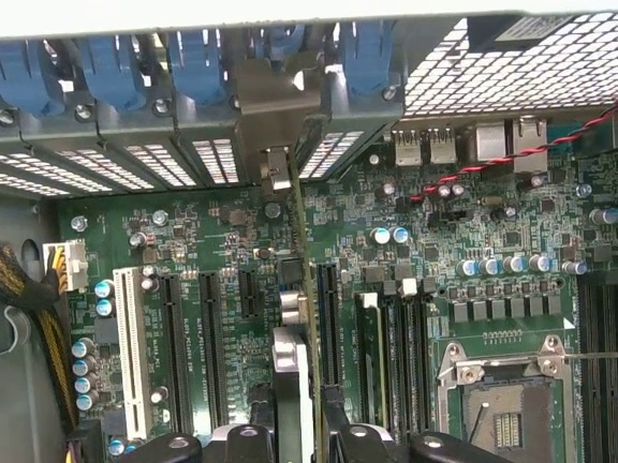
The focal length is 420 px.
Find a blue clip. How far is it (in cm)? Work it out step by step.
Position in the image: (104, 65)
Opposite edges: (86, 80), (136, 66)
Apparent size = sqrt((136 - 86)**2 + (80 - 66)**2) = 52 px
Real size ~ 1.2 cm
Distance = focal length * real size / apparent size = 420 * 1.2 / 52 = 9.7 cm
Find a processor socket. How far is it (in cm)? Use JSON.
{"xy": [505, 413], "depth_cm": 23.0}
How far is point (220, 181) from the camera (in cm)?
20.0
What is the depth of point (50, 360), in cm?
20.6
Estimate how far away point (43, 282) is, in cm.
17.2
